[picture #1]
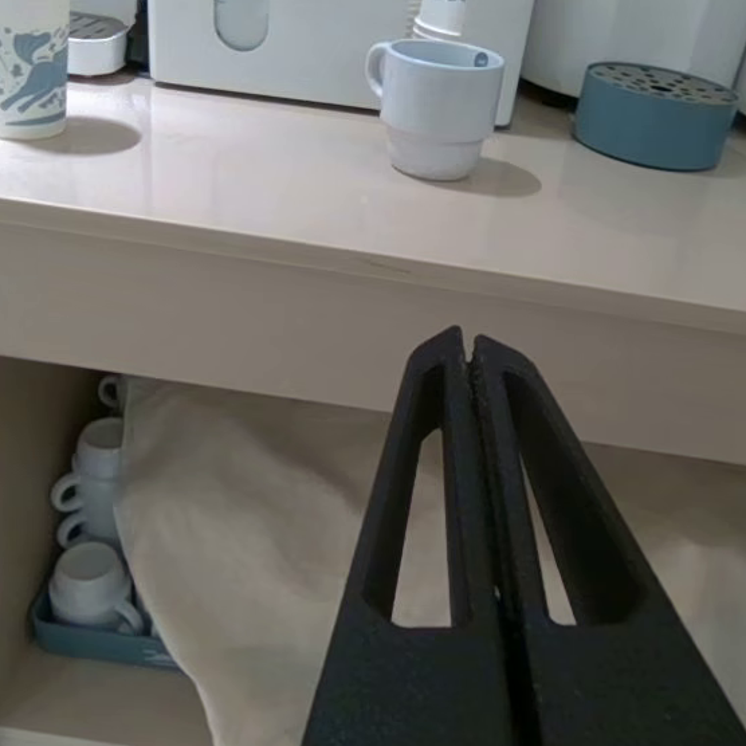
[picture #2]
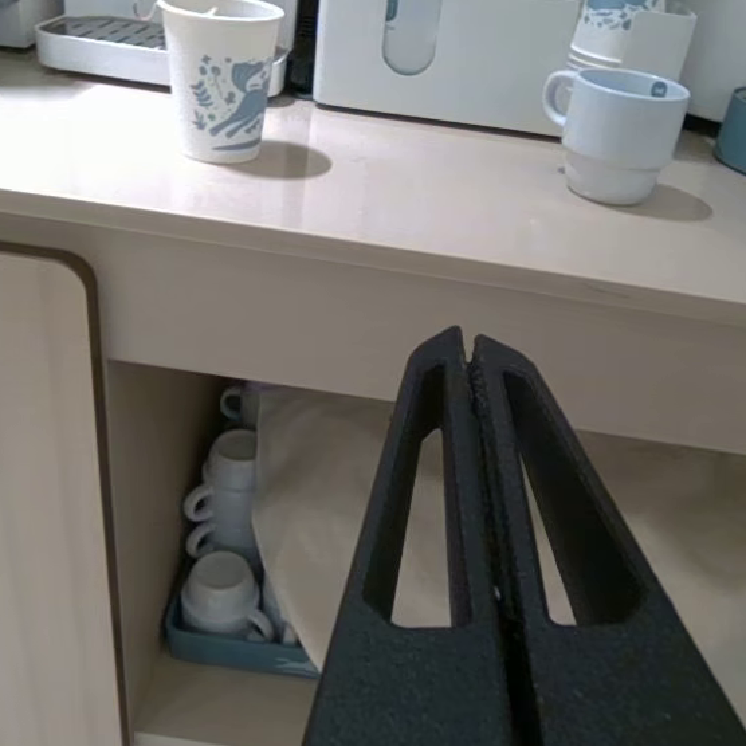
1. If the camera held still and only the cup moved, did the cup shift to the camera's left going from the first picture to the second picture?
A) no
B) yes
A) no
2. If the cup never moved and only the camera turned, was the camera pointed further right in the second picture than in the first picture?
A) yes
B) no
B) no
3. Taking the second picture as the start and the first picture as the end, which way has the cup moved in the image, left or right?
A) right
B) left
B) left
